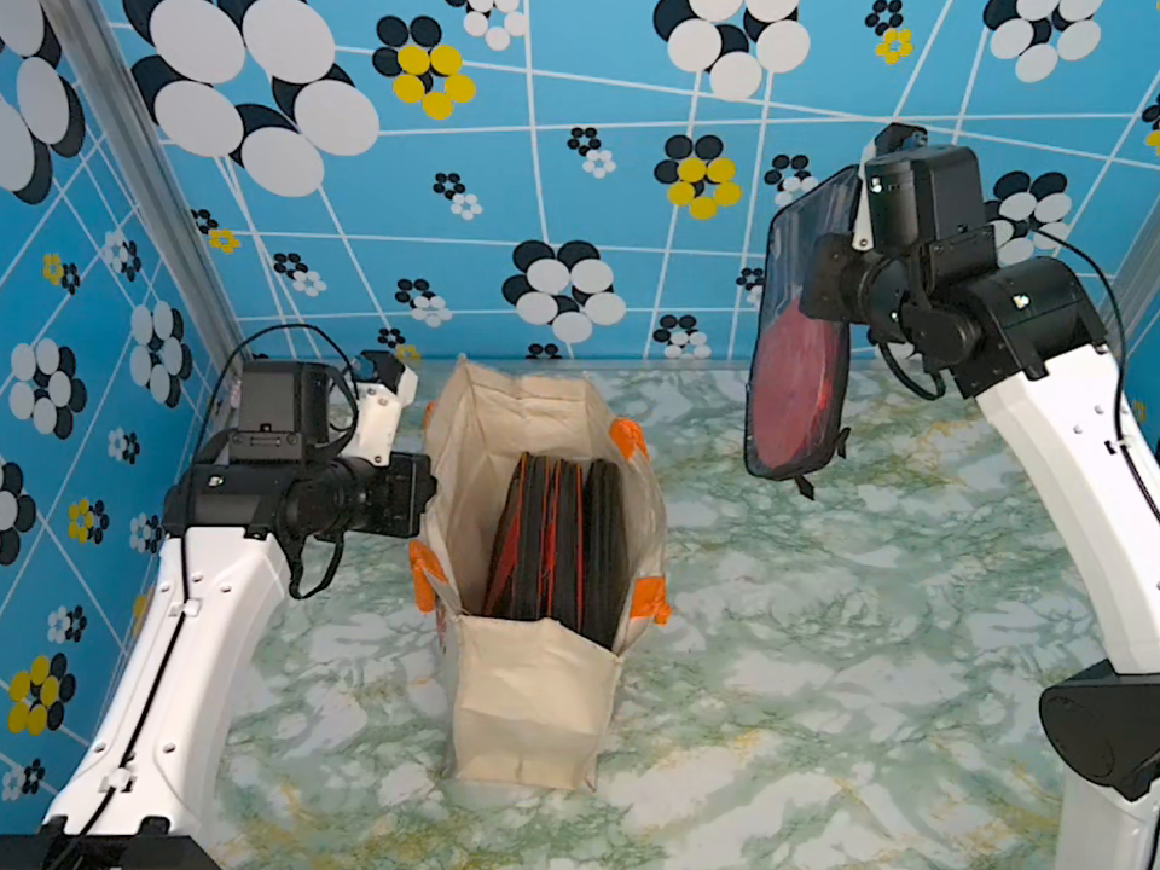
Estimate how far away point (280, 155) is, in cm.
102.0
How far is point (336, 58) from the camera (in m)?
0.938
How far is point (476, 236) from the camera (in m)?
1.099
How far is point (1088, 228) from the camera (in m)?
1.086
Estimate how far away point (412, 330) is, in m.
1.226
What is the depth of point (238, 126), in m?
0.991
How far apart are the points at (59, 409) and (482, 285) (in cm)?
50.7
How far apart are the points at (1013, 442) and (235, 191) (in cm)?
91.8
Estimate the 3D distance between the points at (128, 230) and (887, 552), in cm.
94.9
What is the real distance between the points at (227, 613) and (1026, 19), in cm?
92.6
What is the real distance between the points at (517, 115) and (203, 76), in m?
0.335
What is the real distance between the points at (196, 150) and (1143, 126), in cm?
106.7
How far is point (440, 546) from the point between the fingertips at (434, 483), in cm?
5.8
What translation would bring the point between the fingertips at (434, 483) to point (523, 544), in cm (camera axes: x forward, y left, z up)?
3.8, -7.8, -5.9
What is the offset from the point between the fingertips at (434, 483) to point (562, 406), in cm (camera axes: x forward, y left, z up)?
8.1, -11.2, 7.4
